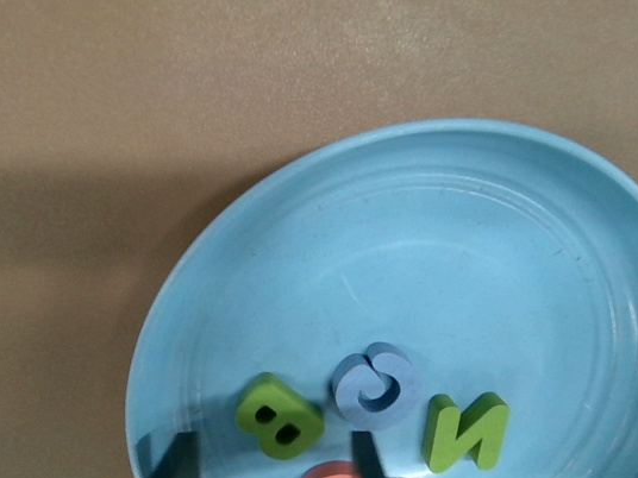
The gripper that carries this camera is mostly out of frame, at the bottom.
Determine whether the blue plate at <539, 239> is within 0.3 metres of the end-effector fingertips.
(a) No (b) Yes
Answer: b
